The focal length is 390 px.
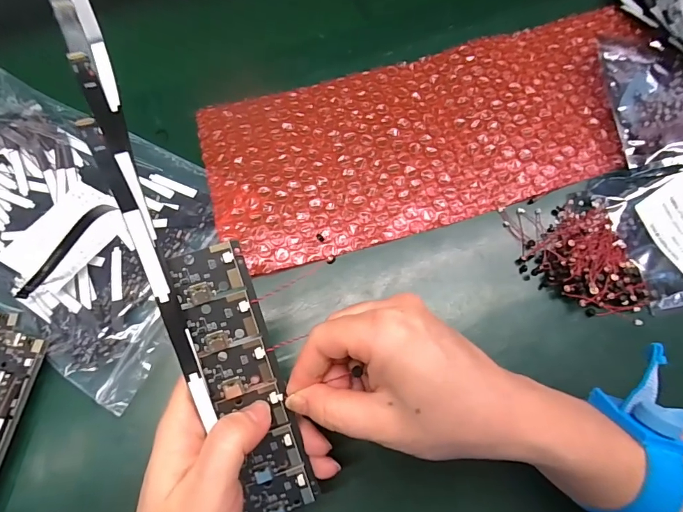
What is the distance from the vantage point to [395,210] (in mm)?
265

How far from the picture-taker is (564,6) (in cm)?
33.4

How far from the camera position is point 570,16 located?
0.328 m

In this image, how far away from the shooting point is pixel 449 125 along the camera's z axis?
0.291 m

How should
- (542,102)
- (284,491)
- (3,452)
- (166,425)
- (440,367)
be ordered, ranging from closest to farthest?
(440,367)
(166,425)
(284,491)
(3,452)
(542,102)

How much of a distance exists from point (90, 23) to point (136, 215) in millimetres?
105

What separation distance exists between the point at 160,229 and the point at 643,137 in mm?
338

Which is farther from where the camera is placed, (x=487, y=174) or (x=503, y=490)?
(x=487, y=174)

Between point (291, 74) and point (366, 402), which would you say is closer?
point (366, 402)

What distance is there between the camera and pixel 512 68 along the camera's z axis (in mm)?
305

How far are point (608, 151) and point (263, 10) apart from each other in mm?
304

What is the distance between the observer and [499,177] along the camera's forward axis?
0.275 metres

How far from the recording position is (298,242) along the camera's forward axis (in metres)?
0.255

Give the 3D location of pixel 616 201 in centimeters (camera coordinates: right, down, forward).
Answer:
(17.6, -3.5, 25.3)

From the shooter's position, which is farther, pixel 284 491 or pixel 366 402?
pixel 284 491

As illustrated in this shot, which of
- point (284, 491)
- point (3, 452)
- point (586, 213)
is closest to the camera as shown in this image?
point (284, 491)

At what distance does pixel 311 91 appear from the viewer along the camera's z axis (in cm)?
30.0

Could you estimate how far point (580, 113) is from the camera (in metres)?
0.294

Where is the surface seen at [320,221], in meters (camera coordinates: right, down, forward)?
(-0.014, -0.023, 0.261)

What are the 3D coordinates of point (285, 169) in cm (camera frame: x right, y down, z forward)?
(-4.0, -6.1, 27.1)

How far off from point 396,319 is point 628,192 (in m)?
0.210

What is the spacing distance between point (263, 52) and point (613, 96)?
27.5cm

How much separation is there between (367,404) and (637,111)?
0.954 ft
